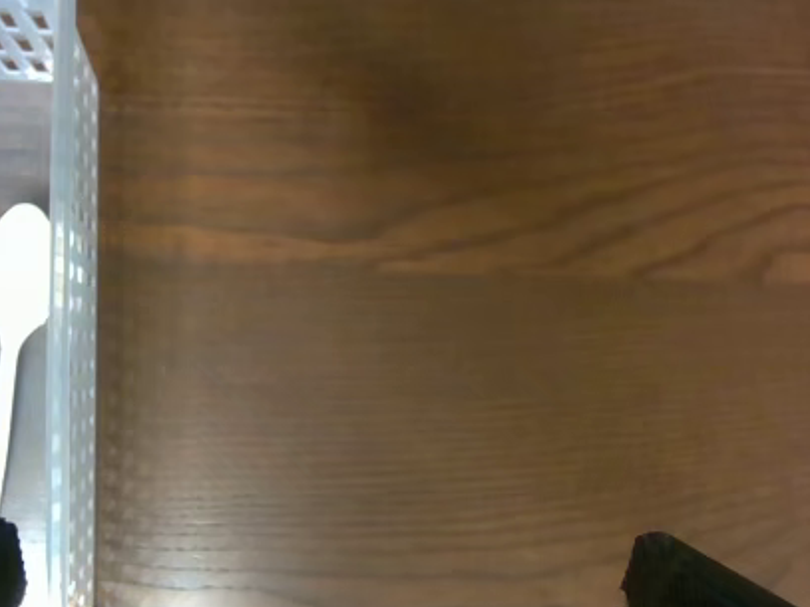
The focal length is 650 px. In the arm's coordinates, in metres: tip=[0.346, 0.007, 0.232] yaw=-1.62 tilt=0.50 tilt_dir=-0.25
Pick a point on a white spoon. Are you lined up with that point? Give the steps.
White spoon: pixel (12, 285)
Where the gripper would land: (269, 432)
Gap right in the picture ≈ -0.128 m
Gap up in the picture ≈ 0.074 m
Picture right, in the arm's axes = (cos(yaw), sin(yaw)) = (cos(-1.62), sin(-1.62)) = (-0.049, -0.999)
Picture up, in the arm's axes = (-sin(yaw), cos(yaw)) = (0.999, -0.049)
Move = gap right * picture right + gap up * picture up = -0.128 * (-0.049, -0.999) + 0.074 * (0.999, -0.049) = (0.080, 0.124) m
New position = tip + move = (0.346, 0.007) + (0.080, 0.124) = (0.426, 0.131) m
Length of the move = sqrt(0.080^2 + 0.124^2) = 0.148 m
Lined up (within 0.02 m)? 0.148 >= 0.02, so no
